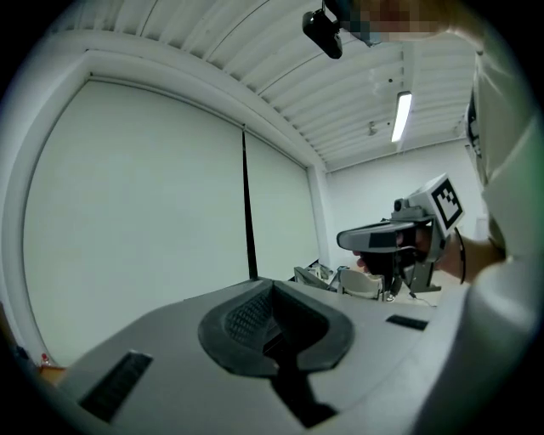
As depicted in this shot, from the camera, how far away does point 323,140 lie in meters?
2.363

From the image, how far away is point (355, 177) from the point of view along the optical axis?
9.806ft

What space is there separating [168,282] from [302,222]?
2.006 metres

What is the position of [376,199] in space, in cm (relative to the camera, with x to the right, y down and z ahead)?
(261.1, -47.0, 266.7)

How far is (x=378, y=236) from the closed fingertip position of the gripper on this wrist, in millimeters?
122

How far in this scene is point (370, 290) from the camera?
110.4 cm

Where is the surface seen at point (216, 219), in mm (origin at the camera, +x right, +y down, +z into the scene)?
(-475, 14, 1045)

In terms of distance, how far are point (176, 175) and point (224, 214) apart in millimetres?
514

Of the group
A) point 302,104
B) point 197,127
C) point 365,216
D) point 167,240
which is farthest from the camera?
point 365,216

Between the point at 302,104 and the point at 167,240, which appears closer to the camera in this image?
the point at 167,240

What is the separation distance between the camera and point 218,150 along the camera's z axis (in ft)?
3.736

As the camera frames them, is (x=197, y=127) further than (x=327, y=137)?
No

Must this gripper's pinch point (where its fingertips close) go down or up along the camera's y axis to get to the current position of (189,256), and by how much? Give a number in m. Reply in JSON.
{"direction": "down", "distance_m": 0.224}

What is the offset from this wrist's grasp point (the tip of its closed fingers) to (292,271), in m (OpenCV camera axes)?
(0.288, 0.711, 1.633)

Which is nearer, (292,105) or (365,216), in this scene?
(292,105)

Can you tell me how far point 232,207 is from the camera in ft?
3.918

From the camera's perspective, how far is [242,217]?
50.23 inches

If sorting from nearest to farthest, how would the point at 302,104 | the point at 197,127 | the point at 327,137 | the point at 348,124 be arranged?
the point at 197,127 < the point at 302,104 < the point at 348,124 < the point at 327,137

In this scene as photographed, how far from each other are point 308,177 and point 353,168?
145.1 centimetres

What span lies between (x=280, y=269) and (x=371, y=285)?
107.4cm

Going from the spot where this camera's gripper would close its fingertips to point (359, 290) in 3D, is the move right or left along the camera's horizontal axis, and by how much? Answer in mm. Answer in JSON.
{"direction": "right", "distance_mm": 993}

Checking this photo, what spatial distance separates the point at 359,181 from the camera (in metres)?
2.924

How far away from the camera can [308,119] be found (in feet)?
5.879

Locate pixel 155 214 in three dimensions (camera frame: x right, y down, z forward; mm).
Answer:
(-767, -23, 673)

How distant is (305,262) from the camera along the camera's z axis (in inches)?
82.59

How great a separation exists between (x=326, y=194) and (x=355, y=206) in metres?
0.834

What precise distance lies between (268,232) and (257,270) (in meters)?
0.449
